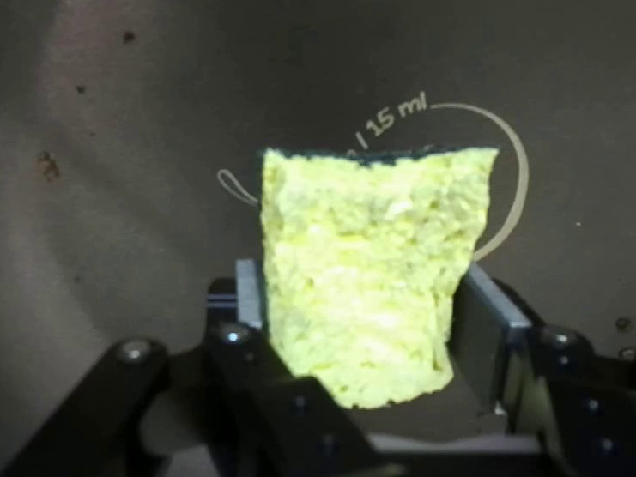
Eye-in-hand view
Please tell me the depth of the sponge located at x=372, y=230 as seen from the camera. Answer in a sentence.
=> That's 5.9 in.
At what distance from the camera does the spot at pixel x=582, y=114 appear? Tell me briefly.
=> Looks like 7.5 in.
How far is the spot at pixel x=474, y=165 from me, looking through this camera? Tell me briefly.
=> Estimated at 6.0 in.
